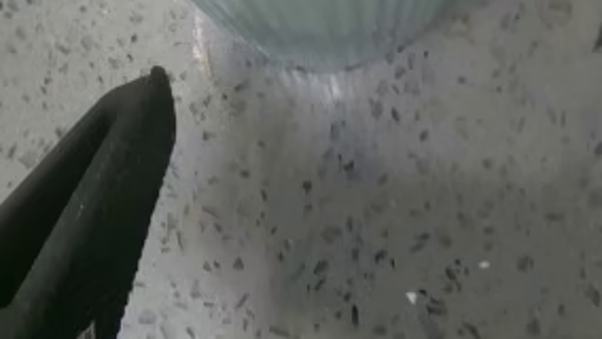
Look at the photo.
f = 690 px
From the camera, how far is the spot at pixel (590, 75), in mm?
About 156mm

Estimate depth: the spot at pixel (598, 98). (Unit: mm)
About 155mm

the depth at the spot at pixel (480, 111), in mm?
About 158mm

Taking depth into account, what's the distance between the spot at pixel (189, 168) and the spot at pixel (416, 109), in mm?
About 55mm

